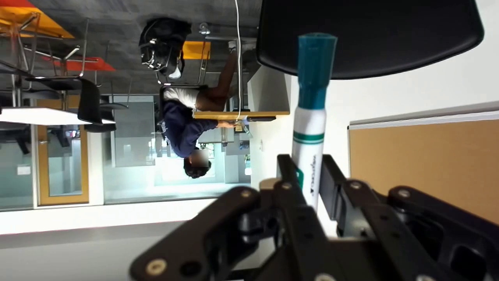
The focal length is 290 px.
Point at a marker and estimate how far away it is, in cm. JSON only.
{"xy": [309, 128], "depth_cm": 14.7}
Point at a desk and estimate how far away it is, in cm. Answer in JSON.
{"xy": [249, 113], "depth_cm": 226.4}
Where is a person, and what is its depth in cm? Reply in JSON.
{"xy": [179, 128], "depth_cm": 261.4}
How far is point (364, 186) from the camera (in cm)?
12.8
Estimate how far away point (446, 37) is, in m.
0.590
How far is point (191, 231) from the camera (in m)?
0.097
